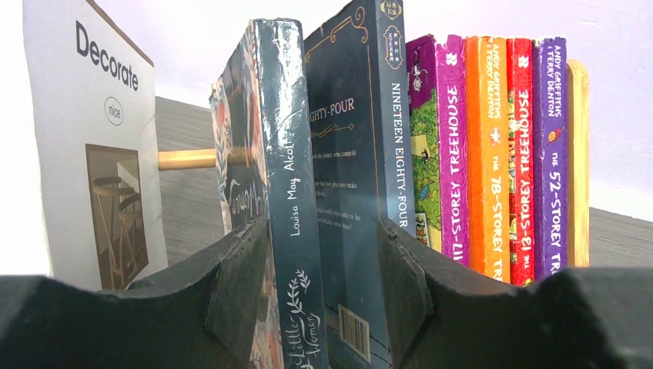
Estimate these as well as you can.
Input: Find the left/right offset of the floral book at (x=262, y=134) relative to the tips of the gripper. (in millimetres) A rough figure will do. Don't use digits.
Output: twenty-four millimetres left
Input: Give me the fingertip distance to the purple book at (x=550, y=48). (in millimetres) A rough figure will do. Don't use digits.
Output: one hundred sixty-two millimetres
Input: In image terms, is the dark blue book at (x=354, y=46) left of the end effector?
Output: no
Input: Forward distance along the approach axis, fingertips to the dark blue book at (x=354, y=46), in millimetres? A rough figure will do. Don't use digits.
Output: sixty-four millimetres
